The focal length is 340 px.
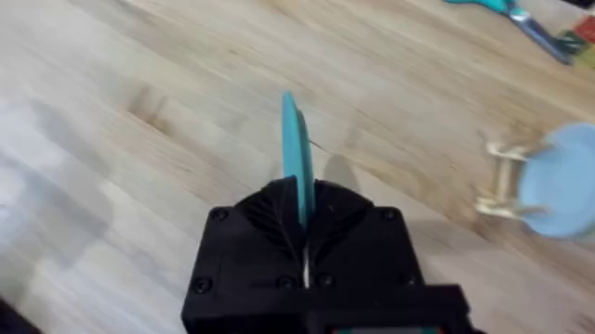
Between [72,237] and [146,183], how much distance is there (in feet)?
0.387

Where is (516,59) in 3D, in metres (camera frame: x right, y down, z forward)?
(0.267, -0.127, 0.422)

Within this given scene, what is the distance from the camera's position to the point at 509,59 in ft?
1.387

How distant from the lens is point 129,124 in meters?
0.468

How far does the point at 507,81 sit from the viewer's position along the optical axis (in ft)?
1.372

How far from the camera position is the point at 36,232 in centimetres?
45.1

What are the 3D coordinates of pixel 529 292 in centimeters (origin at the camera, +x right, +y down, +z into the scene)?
(25.1, 14.5, 37.4)

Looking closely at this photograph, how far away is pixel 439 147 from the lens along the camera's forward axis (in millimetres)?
413

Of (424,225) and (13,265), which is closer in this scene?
(424,225)

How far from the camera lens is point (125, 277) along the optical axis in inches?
16.76

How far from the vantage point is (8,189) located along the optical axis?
469 millimetres

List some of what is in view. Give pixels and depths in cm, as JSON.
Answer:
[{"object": "dish rack", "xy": [503, 181], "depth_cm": 39.0}, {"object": "pale blue plate", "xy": [562, 181], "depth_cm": 32.8}]

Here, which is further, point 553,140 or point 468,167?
point 468,167

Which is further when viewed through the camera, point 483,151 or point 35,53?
point 35,53

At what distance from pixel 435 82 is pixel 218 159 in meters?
0.295

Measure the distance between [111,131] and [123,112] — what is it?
0.030 m

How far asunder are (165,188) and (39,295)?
20.8 cm

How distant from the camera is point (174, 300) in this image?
1.358ft
